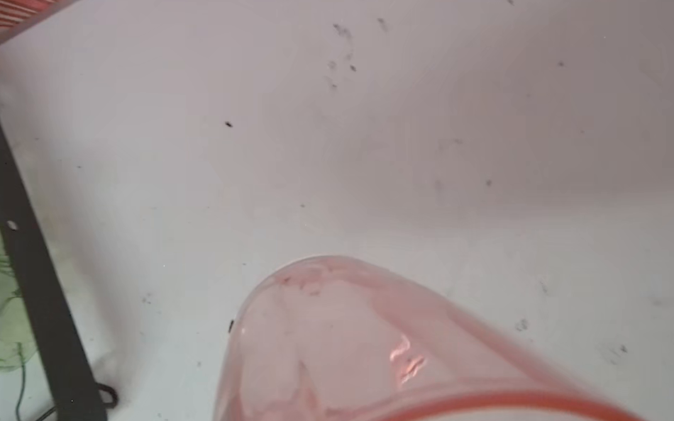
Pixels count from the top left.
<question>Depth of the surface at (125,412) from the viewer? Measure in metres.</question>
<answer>0.305</answer>
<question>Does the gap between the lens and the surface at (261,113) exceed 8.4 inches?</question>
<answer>yes</answer>
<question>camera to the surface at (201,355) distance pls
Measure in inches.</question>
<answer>12.1</answer>
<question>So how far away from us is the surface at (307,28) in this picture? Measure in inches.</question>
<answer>14.3</answer>
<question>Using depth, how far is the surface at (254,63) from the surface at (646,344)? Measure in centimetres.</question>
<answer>27.9</answer>
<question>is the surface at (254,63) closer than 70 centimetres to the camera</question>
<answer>yes</answer>
